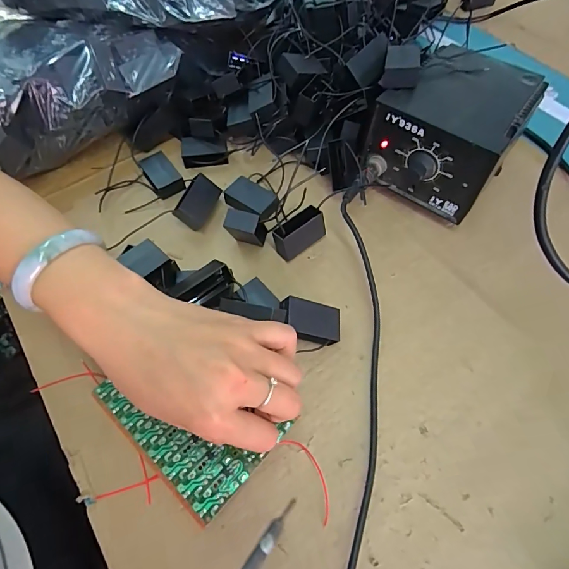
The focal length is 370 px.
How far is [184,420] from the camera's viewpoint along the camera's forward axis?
19.5 centimetres

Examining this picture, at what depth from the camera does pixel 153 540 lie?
248mm

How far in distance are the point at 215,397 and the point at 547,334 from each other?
0.29 metres

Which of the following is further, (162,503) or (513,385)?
(513,385)

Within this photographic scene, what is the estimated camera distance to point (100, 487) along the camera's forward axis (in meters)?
0.26

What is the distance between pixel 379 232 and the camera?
0.36m

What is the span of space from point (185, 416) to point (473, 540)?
208mm

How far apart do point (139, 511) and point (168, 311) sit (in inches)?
5.82

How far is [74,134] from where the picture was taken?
15.07 inches

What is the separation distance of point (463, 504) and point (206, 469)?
178mm

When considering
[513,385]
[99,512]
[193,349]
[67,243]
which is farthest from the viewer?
[513,385]

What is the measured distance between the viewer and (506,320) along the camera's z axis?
324 millimetres

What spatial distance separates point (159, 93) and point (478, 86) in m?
0.31

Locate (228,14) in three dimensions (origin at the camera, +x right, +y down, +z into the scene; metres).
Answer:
(-0.058, -0.280, 0.385)

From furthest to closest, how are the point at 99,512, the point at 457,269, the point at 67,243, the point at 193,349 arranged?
the point at 457,269
the point at 99,512
the point at 67,243
the point at 193,349

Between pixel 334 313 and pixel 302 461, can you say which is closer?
pixel 302 461

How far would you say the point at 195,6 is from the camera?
37.2cm

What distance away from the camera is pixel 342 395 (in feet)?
0.96

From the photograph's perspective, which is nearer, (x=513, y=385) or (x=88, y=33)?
(x=513, y=385)

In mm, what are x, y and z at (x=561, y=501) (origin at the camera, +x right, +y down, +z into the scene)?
(190, 148, 255)

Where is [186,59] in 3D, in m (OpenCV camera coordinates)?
(-0.105, -0.240, 0.396)

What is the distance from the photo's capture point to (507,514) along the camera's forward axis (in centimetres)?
25.2

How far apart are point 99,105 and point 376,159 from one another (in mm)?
277
